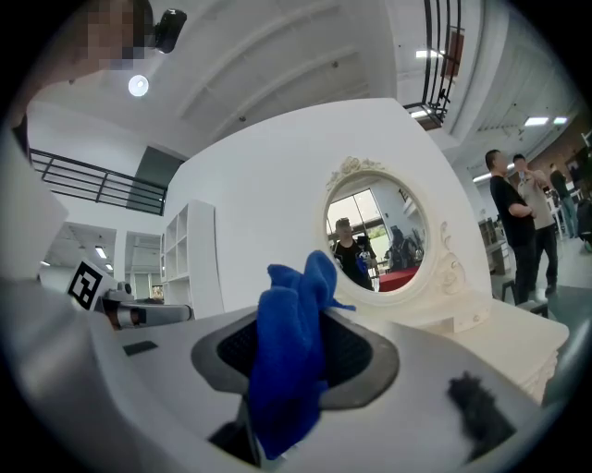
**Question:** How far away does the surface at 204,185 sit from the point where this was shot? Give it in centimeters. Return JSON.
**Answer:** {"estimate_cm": 139.2}

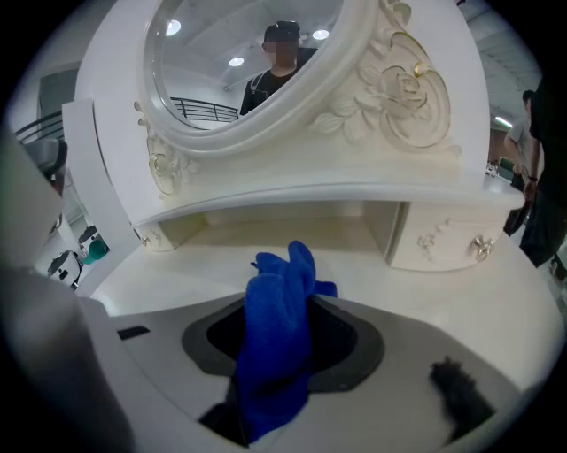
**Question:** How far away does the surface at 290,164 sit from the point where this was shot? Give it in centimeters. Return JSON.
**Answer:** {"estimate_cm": 19.6}

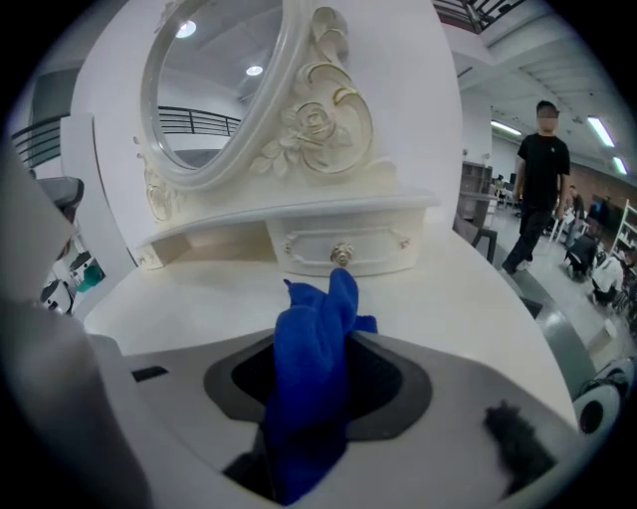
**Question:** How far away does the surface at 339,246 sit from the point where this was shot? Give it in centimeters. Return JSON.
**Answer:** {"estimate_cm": 14.4}

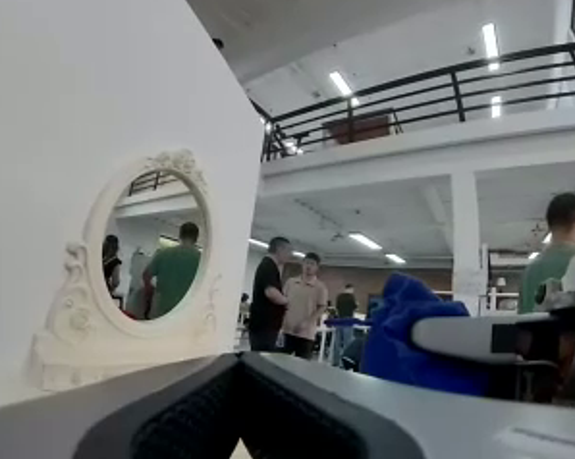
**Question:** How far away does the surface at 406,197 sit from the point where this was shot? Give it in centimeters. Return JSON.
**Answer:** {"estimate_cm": 378.5}

